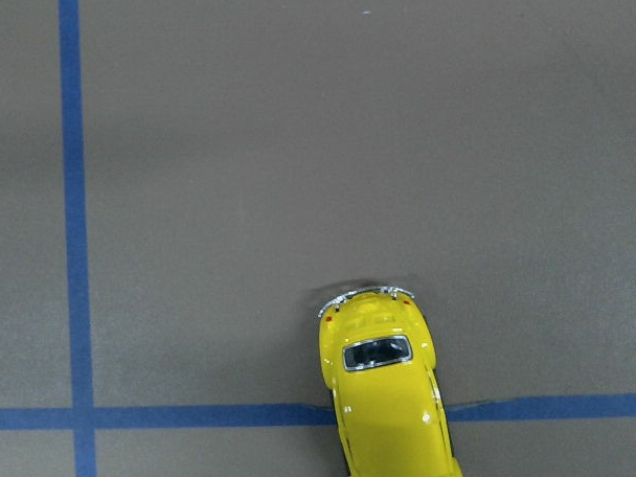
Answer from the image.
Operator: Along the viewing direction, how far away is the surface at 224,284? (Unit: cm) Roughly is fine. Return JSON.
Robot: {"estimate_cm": 22}
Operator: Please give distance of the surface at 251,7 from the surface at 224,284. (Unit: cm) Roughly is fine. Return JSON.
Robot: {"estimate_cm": 13}
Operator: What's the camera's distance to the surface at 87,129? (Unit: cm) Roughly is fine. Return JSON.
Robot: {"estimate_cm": 23}
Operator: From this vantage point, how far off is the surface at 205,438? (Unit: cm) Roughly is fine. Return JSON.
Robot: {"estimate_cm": 22}
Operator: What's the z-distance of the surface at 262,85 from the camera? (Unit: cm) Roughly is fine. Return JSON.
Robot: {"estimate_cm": 23}
